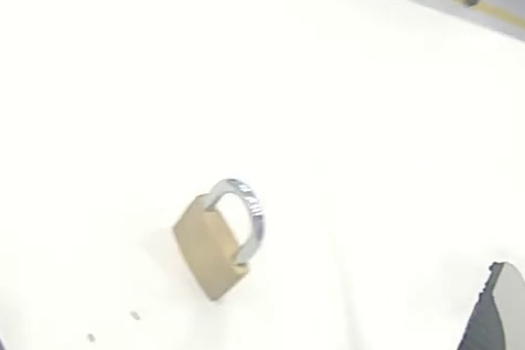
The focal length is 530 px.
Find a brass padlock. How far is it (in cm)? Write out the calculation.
Location: (212, 252)
Edges: (198, 195), (247, 270)
Size in the image = sqrt((247 - 198)**2 + (270 - 195)**2) = 90 px
Actual size ~ 4.2 cm
Distance = focal length * actual size / size in the image = 530 * 4.2 / 90 = 24.7 cm
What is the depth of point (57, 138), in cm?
27.8
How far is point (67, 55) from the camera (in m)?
0.309
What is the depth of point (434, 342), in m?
0.326
